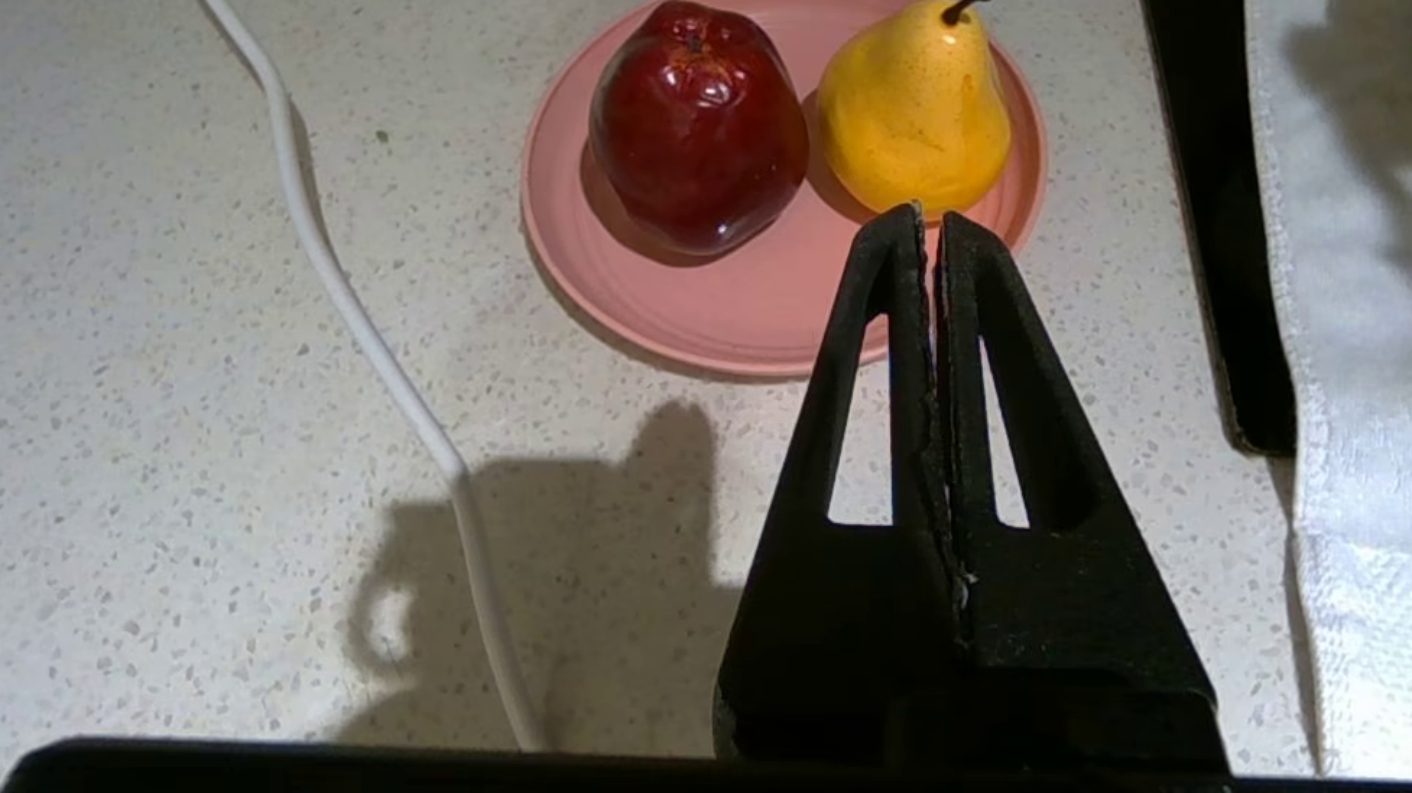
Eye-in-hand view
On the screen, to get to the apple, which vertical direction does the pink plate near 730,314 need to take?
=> up
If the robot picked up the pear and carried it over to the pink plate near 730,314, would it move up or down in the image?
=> down
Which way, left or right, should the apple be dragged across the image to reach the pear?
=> right
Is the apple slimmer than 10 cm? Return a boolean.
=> true
